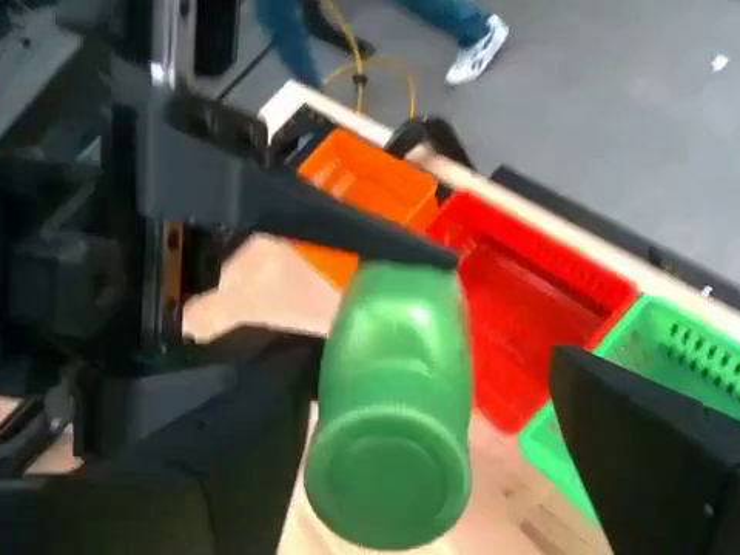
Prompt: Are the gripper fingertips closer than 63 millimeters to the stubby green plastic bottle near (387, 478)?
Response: Yes.

